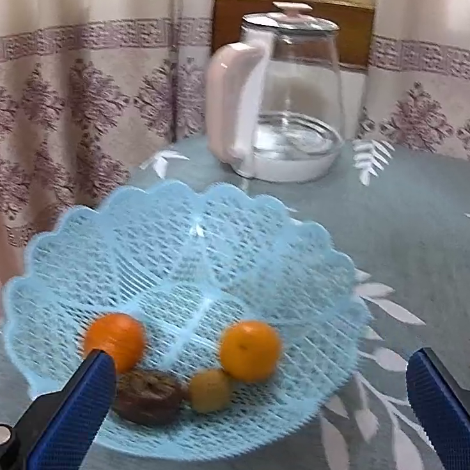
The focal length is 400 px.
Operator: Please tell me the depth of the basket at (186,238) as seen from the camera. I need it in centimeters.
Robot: Approx. 30.8 centimeters
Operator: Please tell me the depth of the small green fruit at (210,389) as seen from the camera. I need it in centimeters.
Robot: Approx. 20.5 centimeters
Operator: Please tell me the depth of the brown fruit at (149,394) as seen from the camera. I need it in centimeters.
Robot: Approx. 19.0 centimeters
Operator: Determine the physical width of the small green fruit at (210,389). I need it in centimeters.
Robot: Approx. 2.5 centimeters
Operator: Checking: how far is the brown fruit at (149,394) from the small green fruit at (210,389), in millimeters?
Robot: Approx. 34 millimeters
